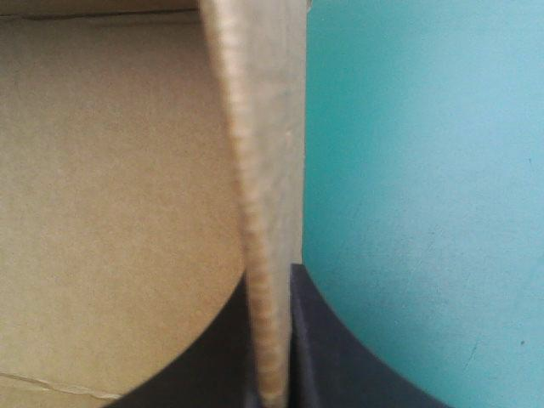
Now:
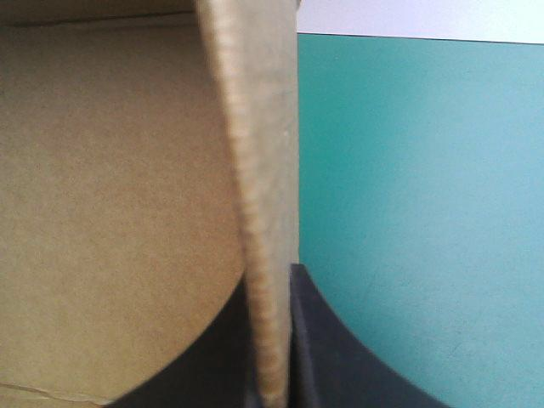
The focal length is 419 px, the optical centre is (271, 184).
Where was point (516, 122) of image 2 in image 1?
[483, 57]
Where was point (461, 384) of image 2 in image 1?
[439, 271]
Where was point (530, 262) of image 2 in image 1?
[494, 171]
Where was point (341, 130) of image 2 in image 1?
[332, 78]
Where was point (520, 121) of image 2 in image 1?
[486, 55]
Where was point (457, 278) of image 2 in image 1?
[434, 190]
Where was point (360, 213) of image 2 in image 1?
[352, 146]
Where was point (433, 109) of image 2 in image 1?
[412, 52]
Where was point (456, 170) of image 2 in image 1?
[432, 102]
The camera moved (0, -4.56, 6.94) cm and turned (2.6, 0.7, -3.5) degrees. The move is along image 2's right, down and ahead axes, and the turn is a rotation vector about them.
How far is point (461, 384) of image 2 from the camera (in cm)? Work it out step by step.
Match in image 1: (439, 271)
Lens distortion: small
Without the rotation = (439, 271) rotated by (-2.6, -0.7, 3.5) degrees = (429, 301)
Parallax in y = 301 − 384 = -83 px
Pixels from centre = 301 − 184 = 117 px
Depth = (focal length × move down − pixels from centre × move ahead) ÷ parallax = (419 × (-4.56) − 117 × 6.94) ÷ (-83) = (-1910.64 − 811.98) ÷ (-83) = -2722.62 ÷ (-83) = 32.8 cm
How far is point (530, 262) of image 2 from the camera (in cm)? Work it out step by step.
Match in image 1: (494, 171)
Lens distortion: small
Without the rotation = (494, 171) rotated by (-2.6, -0.7, 3.5) degrees = (487, 203)
Parallax in y = 203 − 262 = -59 px
Pixels from centre = 203 − 184 = 19 px
Depth = (focal length × move down − pixels from centre × move ahead) ÷ parallax = (419 × (-4.56) − 19 × 6.94) ÷ (-59) = (-1910.64 − 131.86) ÷ (-59) = -2042.5 ÷ (-59) = 34.6 cm
